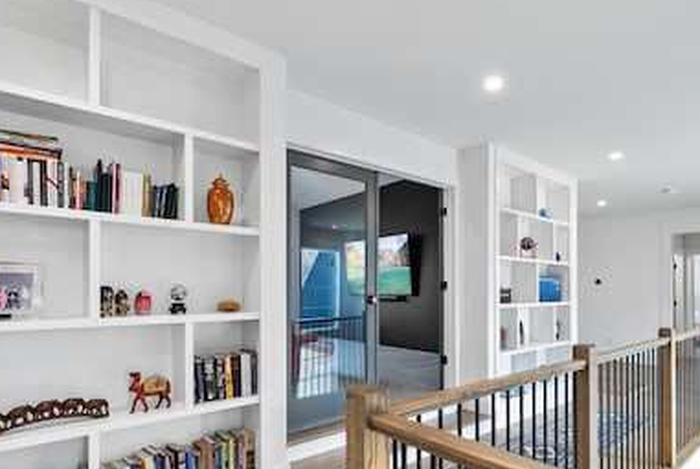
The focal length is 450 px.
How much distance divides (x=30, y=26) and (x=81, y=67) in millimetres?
224

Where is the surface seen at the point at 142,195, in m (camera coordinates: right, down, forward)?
(-0.98, -0.16, 2.34)

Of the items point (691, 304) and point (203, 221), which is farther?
point (691, 304)

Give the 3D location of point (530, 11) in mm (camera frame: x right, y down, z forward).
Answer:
(887, -1049, 2261)

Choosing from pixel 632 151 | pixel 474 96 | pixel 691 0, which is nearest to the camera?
pixel 691 0

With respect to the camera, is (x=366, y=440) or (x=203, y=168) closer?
(x=366, y=440)

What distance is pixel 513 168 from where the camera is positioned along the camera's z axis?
4.53 m

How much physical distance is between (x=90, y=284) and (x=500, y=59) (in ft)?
8.03

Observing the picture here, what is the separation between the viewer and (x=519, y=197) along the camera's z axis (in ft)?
15.6

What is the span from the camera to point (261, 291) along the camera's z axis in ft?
8.29

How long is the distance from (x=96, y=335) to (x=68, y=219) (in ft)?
1.85

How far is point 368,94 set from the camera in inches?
127

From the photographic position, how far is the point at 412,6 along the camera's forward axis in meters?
2.29

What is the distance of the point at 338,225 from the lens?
11.5ft

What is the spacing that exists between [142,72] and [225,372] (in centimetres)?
162

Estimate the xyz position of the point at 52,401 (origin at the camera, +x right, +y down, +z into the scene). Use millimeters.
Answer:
(-1315, 767, 2076)

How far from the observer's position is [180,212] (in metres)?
2.41

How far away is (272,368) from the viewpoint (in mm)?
2504

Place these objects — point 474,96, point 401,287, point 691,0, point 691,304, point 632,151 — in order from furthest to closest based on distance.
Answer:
1. point 691,304
2. point 401,287
3. point 632,151
4. point 474,96
5. point 691,0

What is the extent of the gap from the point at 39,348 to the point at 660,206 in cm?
788

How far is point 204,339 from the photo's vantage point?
2.57 metres

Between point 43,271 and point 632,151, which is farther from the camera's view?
point 632,151

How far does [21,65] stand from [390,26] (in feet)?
5.61
